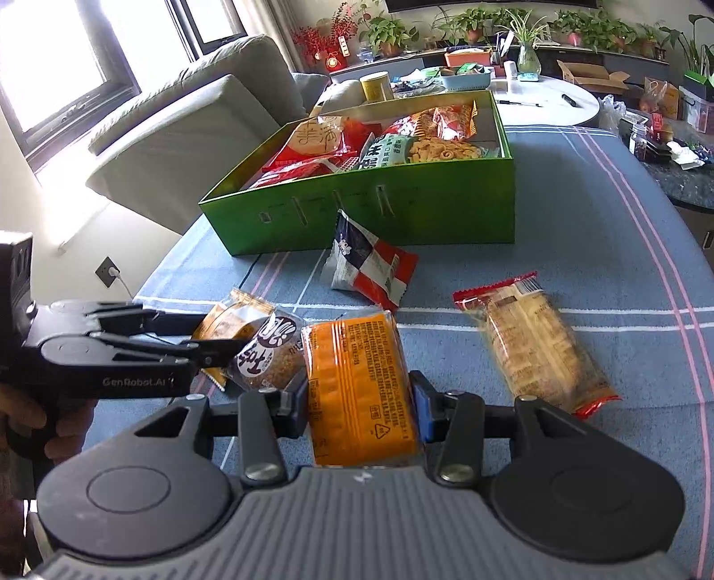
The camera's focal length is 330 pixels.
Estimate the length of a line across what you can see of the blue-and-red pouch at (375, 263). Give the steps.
True size: about 6.0 cm
Edge pixels: (331, 247), (411, 277)
Size in the image = sqrt((411 - 331)^2 + (277 - 247)^2) = 85 px
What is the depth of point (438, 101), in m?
0.334
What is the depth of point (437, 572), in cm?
3.3
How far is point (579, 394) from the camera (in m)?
0.122
